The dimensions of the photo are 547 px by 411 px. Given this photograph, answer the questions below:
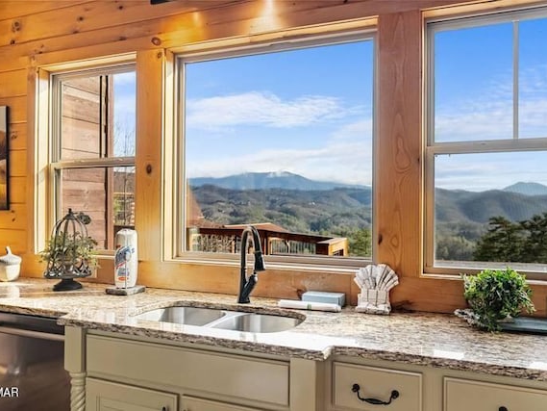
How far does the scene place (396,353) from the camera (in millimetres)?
1396

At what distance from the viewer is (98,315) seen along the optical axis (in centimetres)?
188

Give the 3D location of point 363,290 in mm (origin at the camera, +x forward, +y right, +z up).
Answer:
(1996, 405, -379)

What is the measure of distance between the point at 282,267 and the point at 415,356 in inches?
38.8

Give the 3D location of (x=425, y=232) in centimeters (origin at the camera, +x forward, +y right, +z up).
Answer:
(203, 69, -12)

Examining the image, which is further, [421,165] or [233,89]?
[233,89]

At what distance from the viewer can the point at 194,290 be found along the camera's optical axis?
7.94 feet

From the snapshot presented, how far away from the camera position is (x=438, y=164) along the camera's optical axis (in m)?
2.04

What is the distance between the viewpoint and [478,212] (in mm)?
1974

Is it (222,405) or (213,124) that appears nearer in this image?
(222,405)

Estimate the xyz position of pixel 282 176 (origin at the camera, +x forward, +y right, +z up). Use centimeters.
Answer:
(238, 5, 15)

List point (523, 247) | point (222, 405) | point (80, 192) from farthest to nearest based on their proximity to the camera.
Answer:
point (80, 192) → point (523, 247) → point (222, 405)

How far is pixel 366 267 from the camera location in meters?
2.04

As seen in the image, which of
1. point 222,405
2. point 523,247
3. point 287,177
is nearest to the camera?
point 222,405

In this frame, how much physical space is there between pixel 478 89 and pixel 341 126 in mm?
641

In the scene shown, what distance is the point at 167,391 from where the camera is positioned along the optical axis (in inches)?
66.1

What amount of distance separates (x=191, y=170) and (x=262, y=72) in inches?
27.0

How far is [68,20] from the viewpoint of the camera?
280 cm

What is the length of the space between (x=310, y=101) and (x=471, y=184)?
2.93 feet

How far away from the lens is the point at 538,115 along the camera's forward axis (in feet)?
6.18

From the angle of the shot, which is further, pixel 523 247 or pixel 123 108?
pixel 123 108

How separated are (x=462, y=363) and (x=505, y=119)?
1.14 meters

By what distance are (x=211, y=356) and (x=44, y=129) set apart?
2089mm
